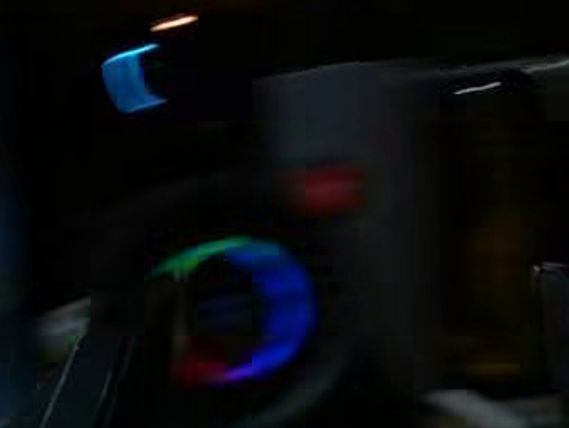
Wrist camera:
20 cm — is pixel [138, 346] closer than that to the camera?
1) Yes
2) No
1) Yes
20 cm — is pixel [563, 348] closer than that to the camera?
1) No
2) Yes
2) Yes
3.4 cm — is pixel [59, 381] closer than that to the camera?
1) No
2) Yes
1) No
